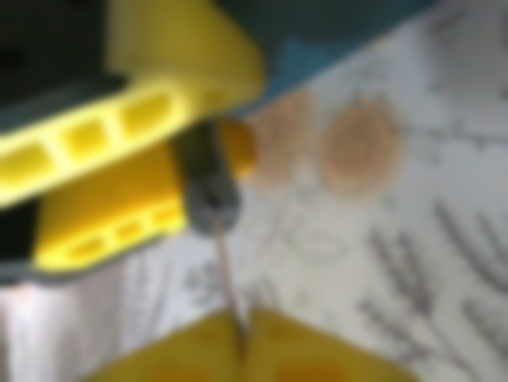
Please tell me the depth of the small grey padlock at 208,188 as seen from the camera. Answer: 9.5 cm.
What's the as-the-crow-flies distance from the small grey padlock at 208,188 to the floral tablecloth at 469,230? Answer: 5.7 cm.
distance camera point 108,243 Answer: 12.3 cm.
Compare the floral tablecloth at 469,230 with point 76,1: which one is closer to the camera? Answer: Point 76,1.
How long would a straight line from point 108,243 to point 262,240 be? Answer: 5.5 cm.
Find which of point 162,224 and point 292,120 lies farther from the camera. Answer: Point 292,120.
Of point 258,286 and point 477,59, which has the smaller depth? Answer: Point 477,59.
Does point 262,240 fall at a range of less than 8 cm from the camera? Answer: No.
